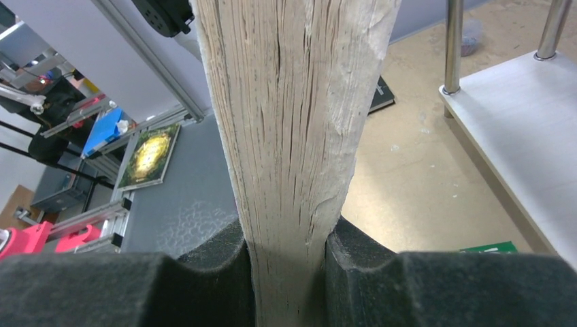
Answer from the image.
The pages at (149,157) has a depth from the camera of 88.4 cm.
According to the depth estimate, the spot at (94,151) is 117.3 cm from the camera.
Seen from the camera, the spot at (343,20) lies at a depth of 6.2 cm.
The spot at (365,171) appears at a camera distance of 59.5 cm.
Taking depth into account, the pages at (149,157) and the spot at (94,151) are 46.8 cm apart.
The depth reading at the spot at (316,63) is 6.7 cm.
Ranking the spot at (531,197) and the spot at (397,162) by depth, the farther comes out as the spot at (397,162).
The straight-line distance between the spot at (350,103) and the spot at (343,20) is 1.9 cm.
